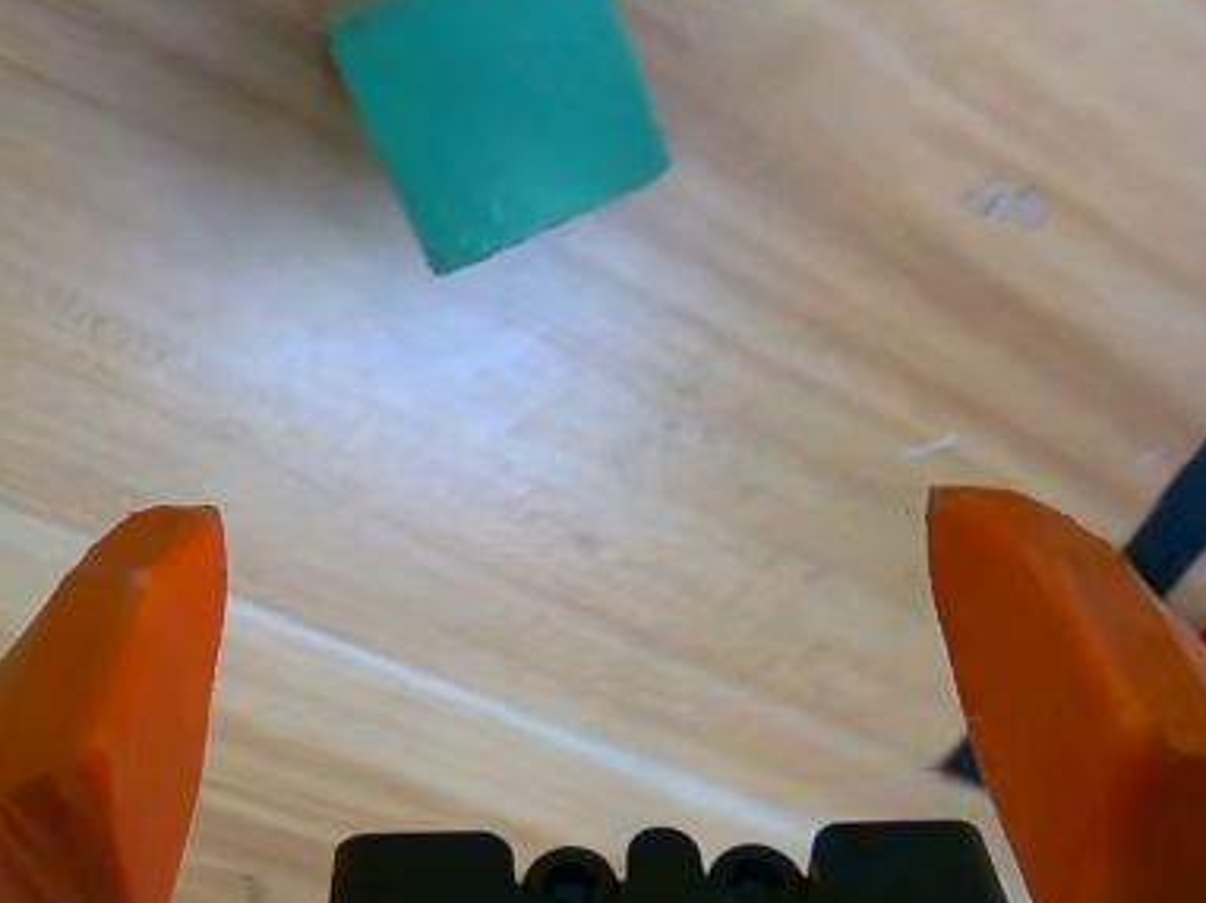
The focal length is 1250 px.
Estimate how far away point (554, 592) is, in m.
0.27
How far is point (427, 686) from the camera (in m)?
0.27
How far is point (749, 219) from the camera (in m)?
0.24
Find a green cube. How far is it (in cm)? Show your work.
Position in the image: (487, 67)
Endpoints: (373, 148), (623, 33)
Apparent span = √((623 - 373)² + (148 - 33)²) = 275 px
Real span ≈ 4.0 cm
Distance from the camera = focal length · real span / apparent span = 1250 · 4.0 / 275 = 18.2 cm
